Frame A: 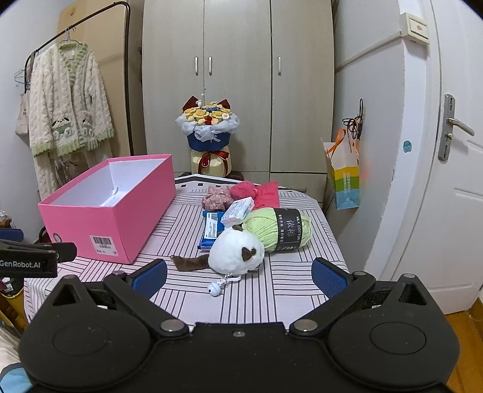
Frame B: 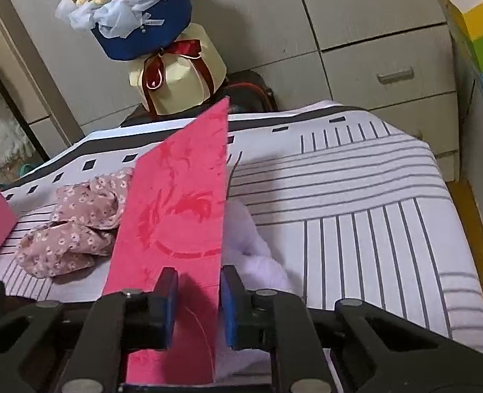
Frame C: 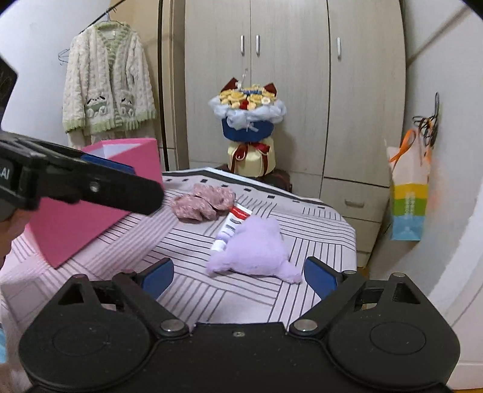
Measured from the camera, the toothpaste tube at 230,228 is 31.3 centimetres away.
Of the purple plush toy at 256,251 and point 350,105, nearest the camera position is the purple plush toy at 256,251.
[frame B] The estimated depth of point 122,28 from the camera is 60.5 centimetres.
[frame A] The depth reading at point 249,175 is 127.6 centimetres.
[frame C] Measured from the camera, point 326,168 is 97.2 centimetres away.
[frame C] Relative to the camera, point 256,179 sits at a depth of 89.1 centimetres.
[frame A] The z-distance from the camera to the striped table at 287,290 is 31.1 centimetres.
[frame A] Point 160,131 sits 115.5 centimetres from the camera.
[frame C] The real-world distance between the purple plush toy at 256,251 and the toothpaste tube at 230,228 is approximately 7.1 centimetres.
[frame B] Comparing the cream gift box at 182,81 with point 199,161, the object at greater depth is the cream gift box at 182,81.
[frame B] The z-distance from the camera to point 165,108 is 77.1 centimetres.
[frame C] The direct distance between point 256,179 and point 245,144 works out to 14.7 centimetres.
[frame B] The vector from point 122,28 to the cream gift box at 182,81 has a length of 16.7 centimetres.
